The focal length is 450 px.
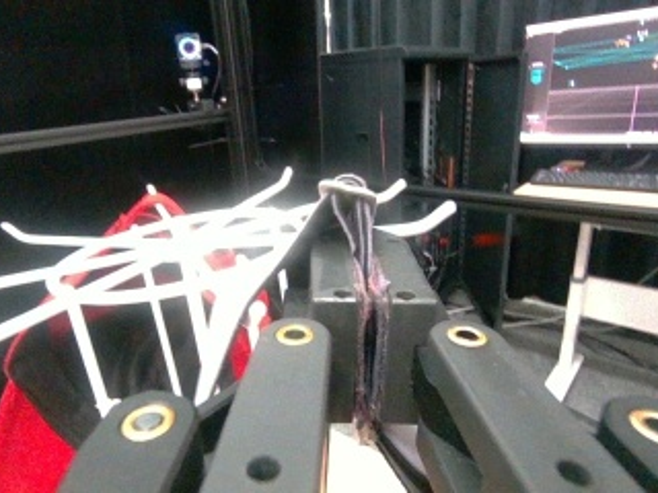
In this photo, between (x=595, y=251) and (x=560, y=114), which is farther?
(x=595, y=251)

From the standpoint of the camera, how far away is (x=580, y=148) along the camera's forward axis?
137.5cm

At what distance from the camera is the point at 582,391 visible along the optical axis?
60.72 inches

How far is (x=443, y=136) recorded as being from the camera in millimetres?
1938

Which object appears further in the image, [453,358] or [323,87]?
[323,87]

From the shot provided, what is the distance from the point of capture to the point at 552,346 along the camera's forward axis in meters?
1.78

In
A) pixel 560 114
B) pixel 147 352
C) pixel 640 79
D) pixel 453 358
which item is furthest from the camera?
pixel 560 114

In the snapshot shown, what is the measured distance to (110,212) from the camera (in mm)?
1276

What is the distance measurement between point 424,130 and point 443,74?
24.1cm

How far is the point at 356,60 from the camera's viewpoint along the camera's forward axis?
4.847 ft

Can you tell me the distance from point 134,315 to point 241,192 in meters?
1.20

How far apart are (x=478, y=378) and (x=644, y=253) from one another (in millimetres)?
1818

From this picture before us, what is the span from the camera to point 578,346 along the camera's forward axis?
176.4 cm

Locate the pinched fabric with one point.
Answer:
[364,247]

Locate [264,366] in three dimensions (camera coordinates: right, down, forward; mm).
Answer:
(-9, 17, 64)

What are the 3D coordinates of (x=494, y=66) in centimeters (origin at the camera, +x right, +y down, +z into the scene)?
(57.8, -63.1, 158.3)

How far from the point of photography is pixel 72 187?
1.18 metres

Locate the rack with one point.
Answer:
(184, 255)

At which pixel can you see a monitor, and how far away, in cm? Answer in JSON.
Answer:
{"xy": [634, 70], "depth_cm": 121.2}

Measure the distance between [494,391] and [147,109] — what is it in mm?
1469
